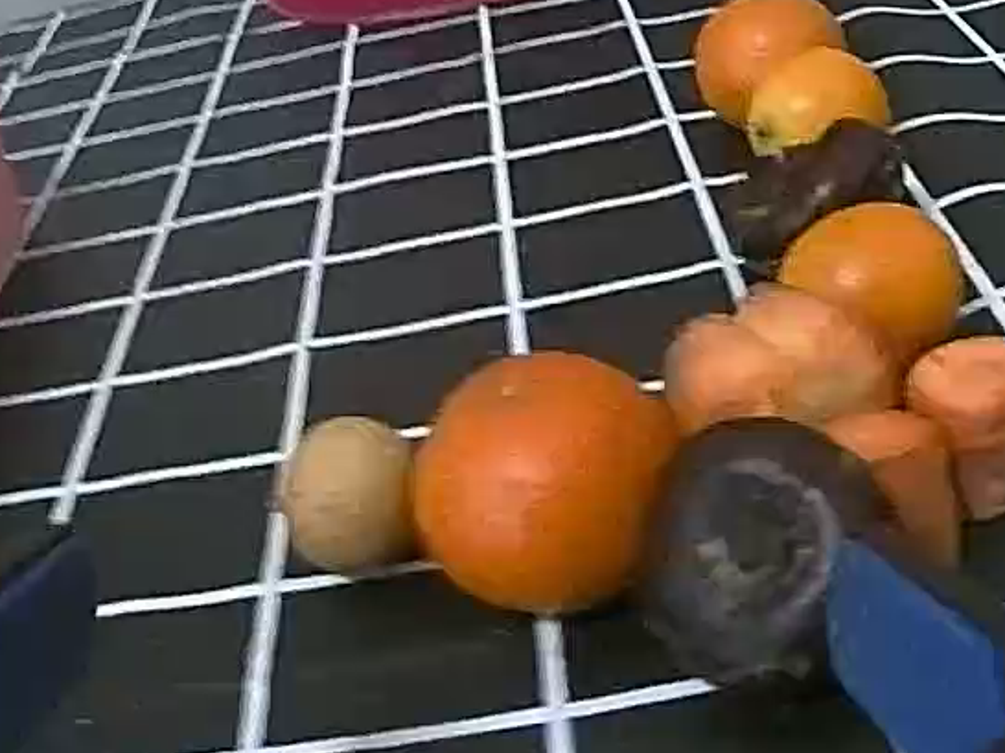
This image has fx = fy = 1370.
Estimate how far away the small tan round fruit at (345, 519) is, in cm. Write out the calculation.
True span ≈ 2.6 cm
Opposite edges: (344, 416), (346, 575)
Apparent span = sqrt((346 - 344)^2 + (575 - 416)^2) = 159 px
Distance = focal length * true span / apparent span = 1370 * 2.6 / 159 = 22.4 cm
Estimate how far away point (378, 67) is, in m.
0.441
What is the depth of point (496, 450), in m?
0.198
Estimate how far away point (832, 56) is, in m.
0.303
